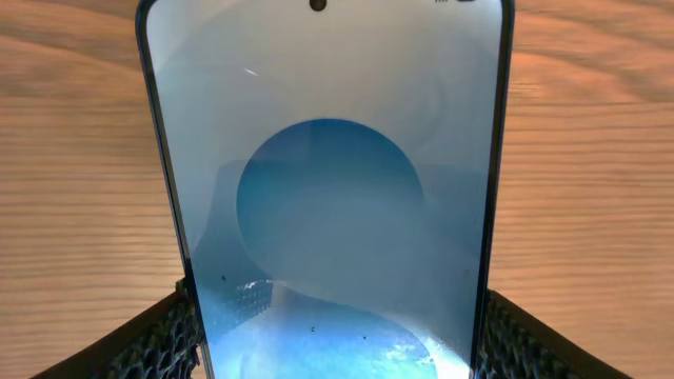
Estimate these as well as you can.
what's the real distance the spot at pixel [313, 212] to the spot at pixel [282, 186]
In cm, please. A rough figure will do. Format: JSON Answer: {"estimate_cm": 1}
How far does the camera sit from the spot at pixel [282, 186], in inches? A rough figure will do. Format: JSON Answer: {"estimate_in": 3}
